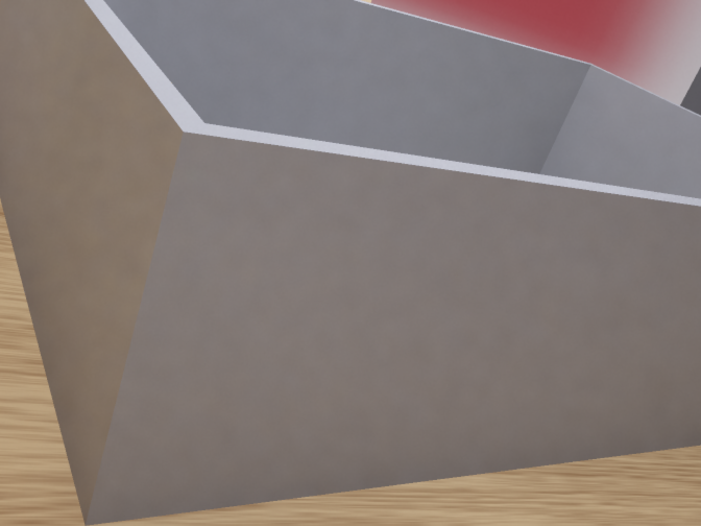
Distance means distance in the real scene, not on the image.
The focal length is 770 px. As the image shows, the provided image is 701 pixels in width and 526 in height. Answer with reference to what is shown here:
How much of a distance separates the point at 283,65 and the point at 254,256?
43.6 centimetres

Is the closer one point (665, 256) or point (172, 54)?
point (665, 256)

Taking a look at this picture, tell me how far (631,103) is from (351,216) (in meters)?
0.608

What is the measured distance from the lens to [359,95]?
0.725 meters

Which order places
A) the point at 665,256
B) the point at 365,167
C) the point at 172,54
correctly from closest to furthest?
the point at 365,167, the point at 665,256, the point at 172,54

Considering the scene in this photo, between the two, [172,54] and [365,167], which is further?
[172,54]

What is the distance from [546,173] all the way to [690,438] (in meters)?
0.428

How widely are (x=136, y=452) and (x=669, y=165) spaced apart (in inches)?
24.85

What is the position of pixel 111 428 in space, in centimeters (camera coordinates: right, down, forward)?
(-8.9, 6.1, 28.3)

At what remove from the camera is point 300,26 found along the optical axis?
0.660 meters

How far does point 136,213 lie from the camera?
0.879ft

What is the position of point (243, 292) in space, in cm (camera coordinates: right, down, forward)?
(-3.9, 1.1, 27.8)

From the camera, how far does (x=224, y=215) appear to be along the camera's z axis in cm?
25.7

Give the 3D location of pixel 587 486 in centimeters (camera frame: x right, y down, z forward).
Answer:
(13.5, 12.8, 44.5)

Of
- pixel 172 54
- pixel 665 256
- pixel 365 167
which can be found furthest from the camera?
pixel 172 54

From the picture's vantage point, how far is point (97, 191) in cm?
31.1

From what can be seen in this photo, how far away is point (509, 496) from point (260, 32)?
42.6 centimetres

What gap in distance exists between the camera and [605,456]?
1.570ft

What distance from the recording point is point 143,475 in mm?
303

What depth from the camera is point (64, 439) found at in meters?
0.337

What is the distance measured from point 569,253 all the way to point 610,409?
14.0 centimetres

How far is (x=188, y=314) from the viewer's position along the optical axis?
0.271 m
